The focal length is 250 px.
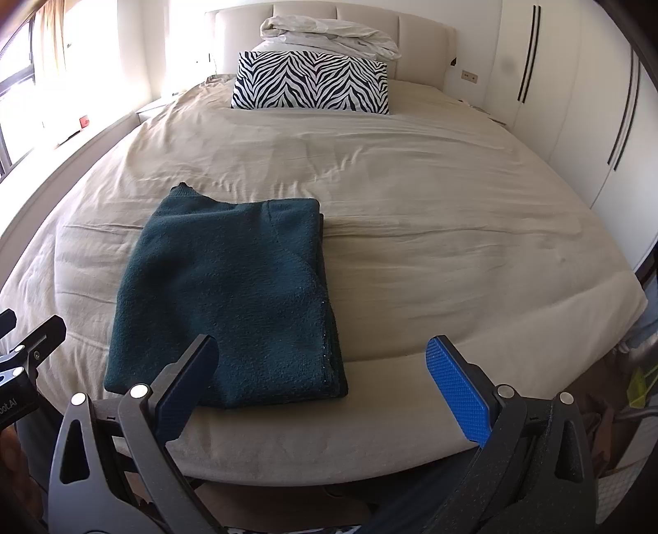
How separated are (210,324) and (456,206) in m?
0.492

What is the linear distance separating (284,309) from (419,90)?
58.49 inches

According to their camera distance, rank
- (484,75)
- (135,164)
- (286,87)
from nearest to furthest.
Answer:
(135,164) < (286,87) < (484,75)

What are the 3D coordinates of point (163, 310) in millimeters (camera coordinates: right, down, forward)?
(-172, 49, 229)

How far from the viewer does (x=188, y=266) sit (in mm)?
262

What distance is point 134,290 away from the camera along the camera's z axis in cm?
22.8

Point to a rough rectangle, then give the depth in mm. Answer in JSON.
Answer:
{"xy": [230, 296], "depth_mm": 245}

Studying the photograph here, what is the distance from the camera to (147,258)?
25.4cm

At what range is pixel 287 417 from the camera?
214 mm

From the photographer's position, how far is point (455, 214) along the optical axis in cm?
45.2

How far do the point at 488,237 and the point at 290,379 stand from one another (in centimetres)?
43.6

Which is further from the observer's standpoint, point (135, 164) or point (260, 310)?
point (135, 164)

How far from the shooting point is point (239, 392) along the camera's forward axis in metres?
0.196

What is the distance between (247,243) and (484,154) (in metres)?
0.818

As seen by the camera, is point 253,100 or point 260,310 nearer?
point 260,310

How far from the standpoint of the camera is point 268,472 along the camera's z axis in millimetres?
177

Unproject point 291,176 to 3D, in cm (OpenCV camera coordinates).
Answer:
(-6.8, -17.9, 49.1)

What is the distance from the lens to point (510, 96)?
4.571ft
